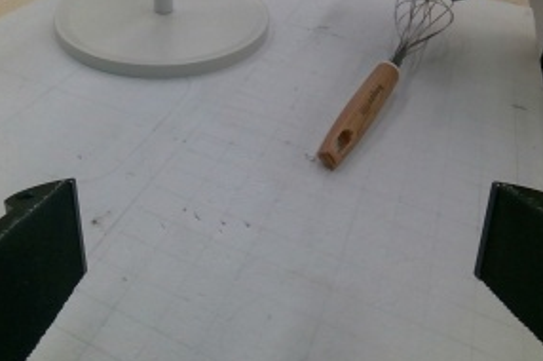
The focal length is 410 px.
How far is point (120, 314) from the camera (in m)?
0.202
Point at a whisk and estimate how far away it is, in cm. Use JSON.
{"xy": [422, 14], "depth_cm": 48.5}
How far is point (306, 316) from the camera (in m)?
0.208
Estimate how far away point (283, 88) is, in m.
0.352
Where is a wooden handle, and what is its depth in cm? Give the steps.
Pixel: (363, 107)
Edges: (346, 106), (371, 122)
Span in pixels = sqrt((371 - 346)^2 + (122 - 106)^2) = 30 px
True span ≈ 2.3 cm
Depth = focal length * true span / span in pixels = 410 * 2.3 / 30 = 31.4 cm
